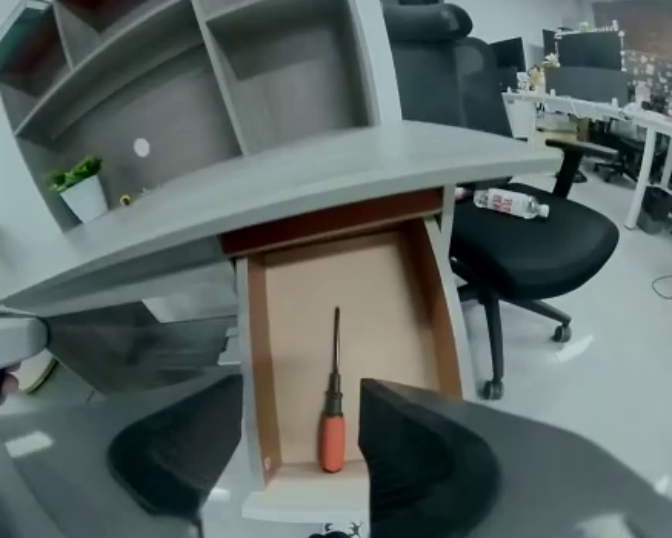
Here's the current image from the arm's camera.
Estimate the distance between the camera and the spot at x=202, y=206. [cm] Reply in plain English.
The depth of the spot at x=202, y=206 is 17.9 cm.
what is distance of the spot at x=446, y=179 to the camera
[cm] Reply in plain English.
Judging by eye, the spot at x=446, y=179 is 14.1 cm from the camera.
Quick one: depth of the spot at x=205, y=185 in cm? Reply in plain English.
The spot at x=205, y=185 sits 26.7 cm from the camera.
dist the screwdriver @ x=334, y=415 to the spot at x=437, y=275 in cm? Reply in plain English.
The estimated distance from the spot at x=437, y=275 to the screwdriver @ x=334, y=415 is 16.7 cm.
